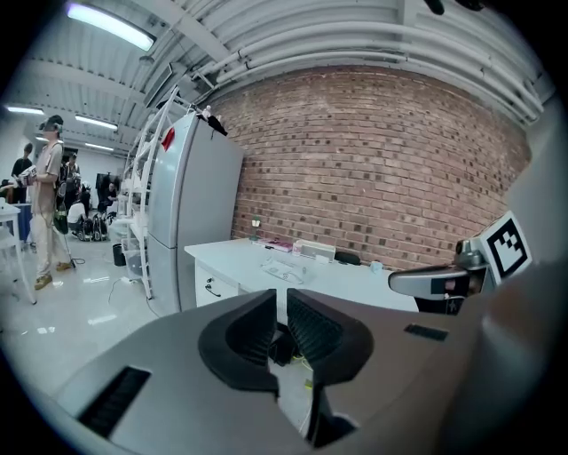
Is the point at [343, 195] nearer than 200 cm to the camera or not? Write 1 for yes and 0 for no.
1
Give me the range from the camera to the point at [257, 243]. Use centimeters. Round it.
89 cm
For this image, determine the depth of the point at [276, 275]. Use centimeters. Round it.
48 cm
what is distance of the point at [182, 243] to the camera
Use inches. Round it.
29 in
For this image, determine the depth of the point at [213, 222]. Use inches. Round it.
37 in
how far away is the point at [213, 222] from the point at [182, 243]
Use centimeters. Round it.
28 cm
